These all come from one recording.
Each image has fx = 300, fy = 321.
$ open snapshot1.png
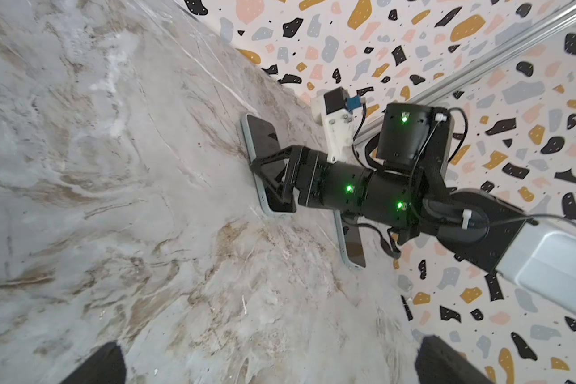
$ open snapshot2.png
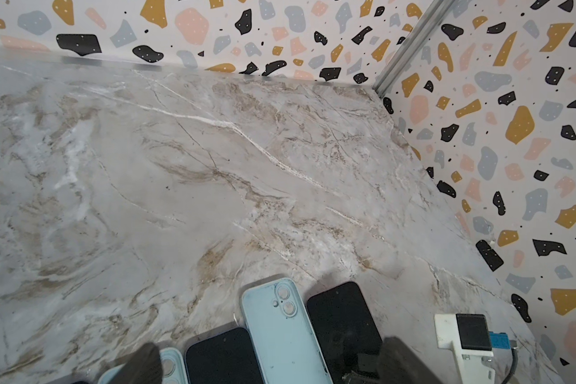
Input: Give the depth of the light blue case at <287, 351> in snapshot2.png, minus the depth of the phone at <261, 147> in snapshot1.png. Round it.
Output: -10 centimeters
